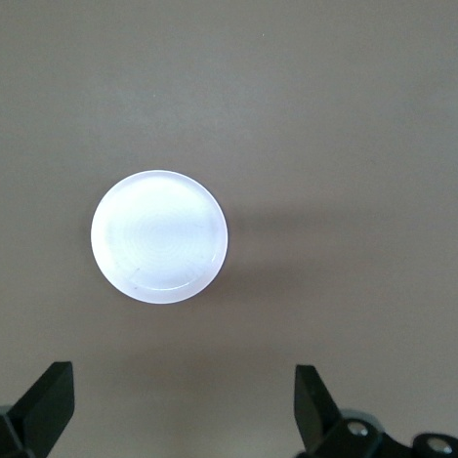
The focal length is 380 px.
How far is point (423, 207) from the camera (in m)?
0.528
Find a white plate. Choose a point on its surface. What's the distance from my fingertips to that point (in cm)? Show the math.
Where the fingertips would meet: at (187, 373), depth ≈ 16.4 cm
White plate: at (158, 229), depth ≈ 52.2 cm
Ahead = object depth − fingertip depth = 52.2 − 16.4 = 35.8 cm
Right of the fingertips ≈ -6.3 cm
Down from the fingertips ≈ -6.8 cm
Straight-line distance = √(ahead² + right² + down²) = √(35.8² + (-6.3)² + (-6.8)²) = 37.0 cm
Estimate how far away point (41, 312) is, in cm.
54.7
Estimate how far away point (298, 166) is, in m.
0.514
